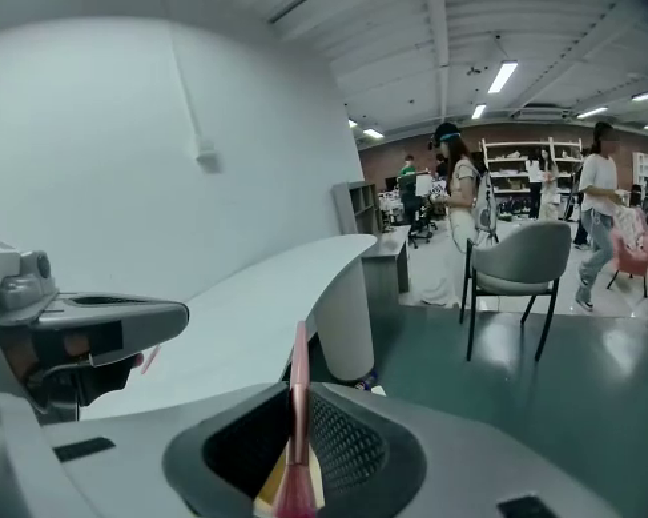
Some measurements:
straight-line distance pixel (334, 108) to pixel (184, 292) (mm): 2147
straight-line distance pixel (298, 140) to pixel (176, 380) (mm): 1505
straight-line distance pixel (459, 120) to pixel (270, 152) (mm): 4815
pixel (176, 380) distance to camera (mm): 276
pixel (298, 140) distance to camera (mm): 1337
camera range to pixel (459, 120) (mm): 3673
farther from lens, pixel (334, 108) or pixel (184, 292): pixel (334, 108)
